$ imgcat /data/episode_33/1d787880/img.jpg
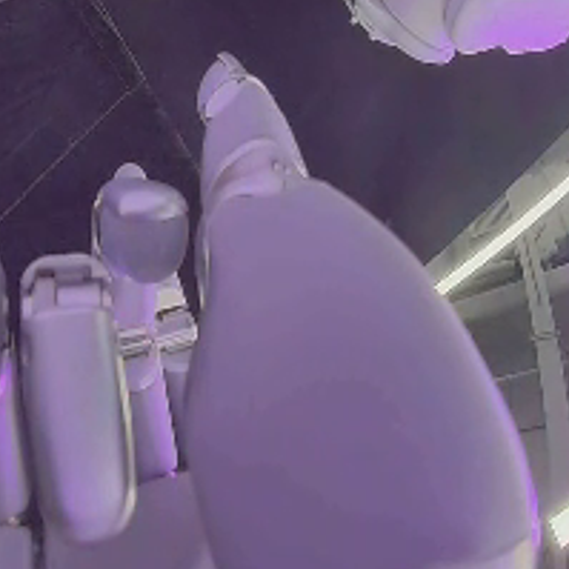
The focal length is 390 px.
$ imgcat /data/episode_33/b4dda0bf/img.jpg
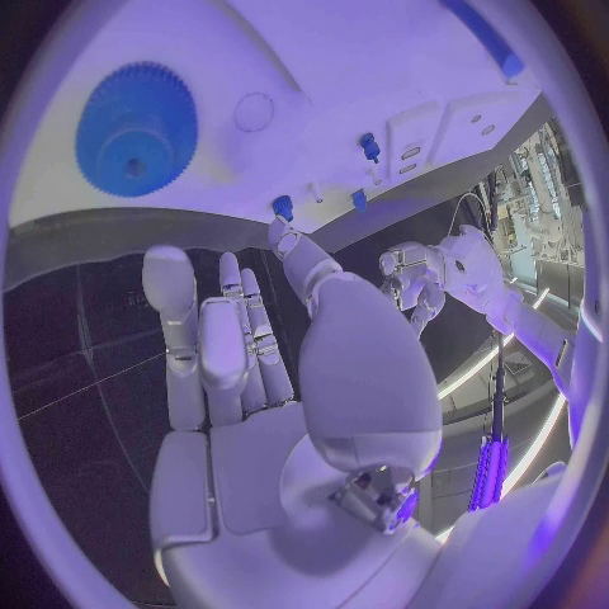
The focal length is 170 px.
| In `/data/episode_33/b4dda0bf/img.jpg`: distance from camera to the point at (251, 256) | 0.7m |
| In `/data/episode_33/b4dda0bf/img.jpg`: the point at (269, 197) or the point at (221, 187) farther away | the point at (269, 197) |
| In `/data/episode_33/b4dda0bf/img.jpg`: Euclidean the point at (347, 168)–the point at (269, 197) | 0.1m |
